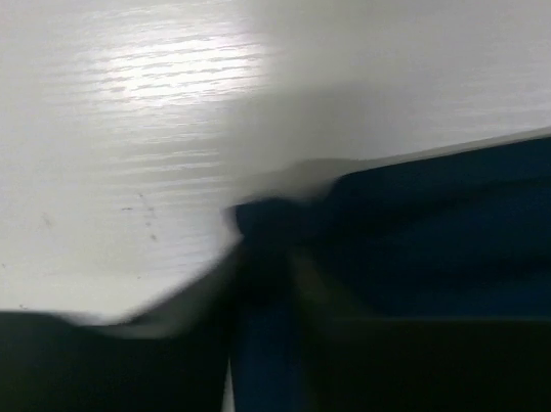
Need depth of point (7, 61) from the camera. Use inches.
Roughly 5.1 inches
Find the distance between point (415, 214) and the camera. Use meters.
Roughly 0.133 meters
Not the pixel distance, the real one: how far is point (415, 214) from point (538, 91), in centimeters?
Roughly 5.5 centimeters
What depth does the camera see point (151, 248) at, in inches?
Roughly 6.0 inches
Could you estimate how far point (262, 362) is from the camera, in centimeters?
Roughly 15.4 centimeters
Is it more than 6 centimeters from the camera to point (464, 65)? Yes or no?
Yes
